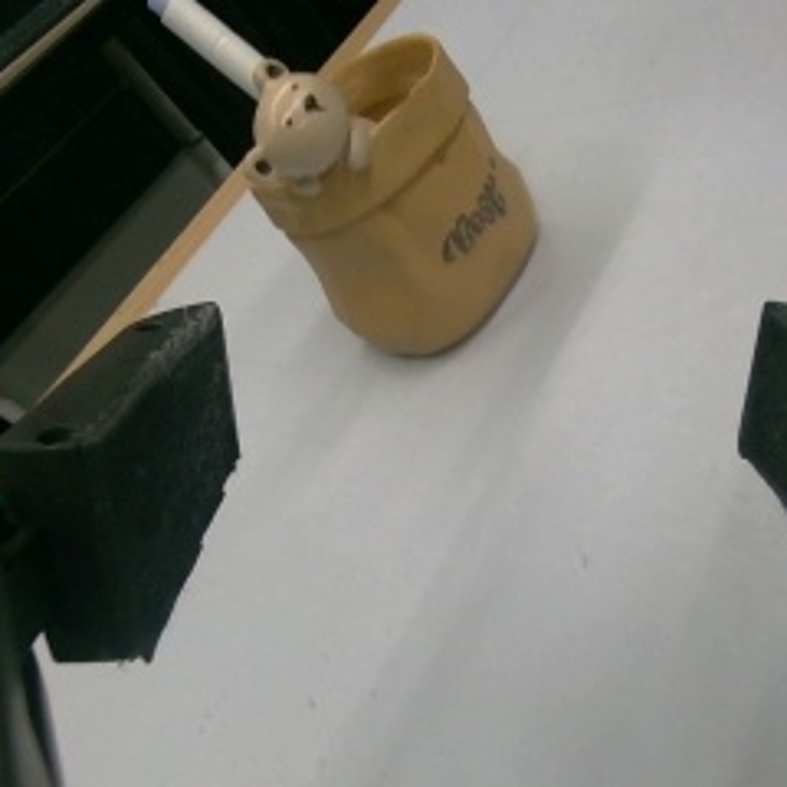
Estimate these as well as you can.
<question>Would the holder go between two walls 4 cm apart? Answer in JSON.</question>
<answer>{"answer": false}</answer>
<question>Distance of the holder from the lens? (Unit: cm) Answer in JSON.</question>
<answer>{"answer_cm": 22.0}</answer>
